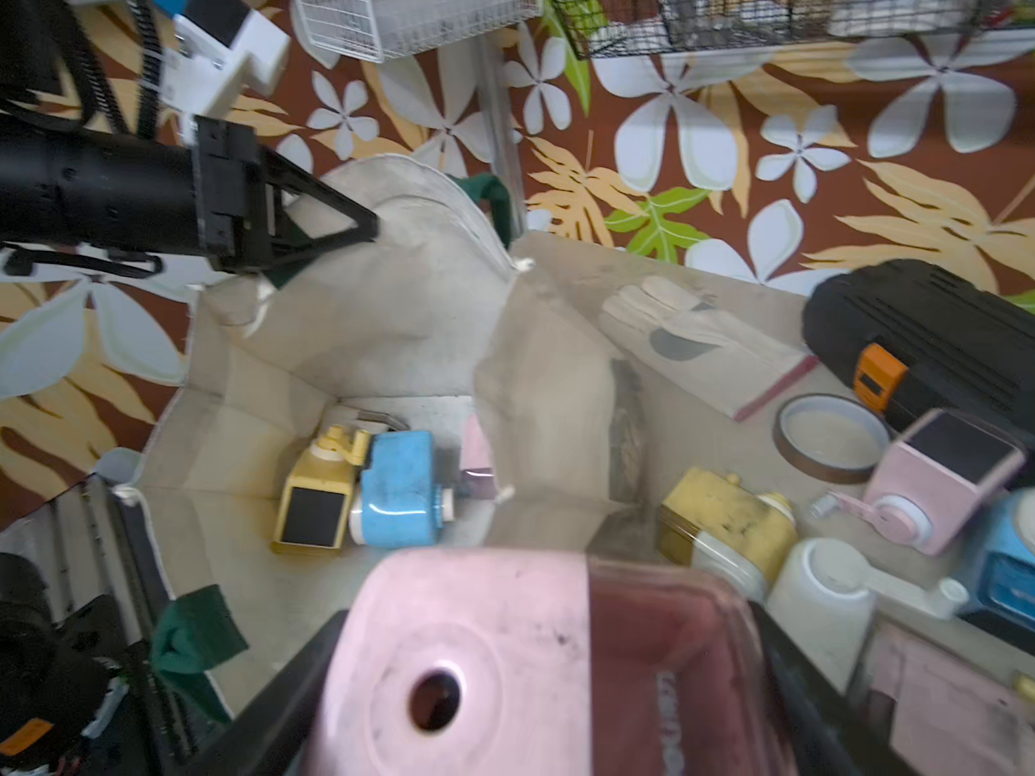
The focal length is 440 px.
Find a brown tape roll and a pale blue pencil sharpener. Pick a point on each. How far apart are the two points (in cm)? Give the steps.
Brown tape roll: at (840, 467), depth ≈ 36.4 cm
Pale blue pencil sharpener: at (400, 510), depth ≈ 34.4 cm
Offset across the image ≈ 36.3 cm
Depth offset = 36.4 − 34.4 = 2.0 cm
Straight-line distance = √(offset across the image² + depth offset²) = √(36.3² + 2.0²) = 36.4 cm
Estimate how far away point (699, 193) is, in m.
0.607
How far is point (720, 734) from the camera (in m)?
0.062
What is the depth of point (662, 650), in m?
0.065
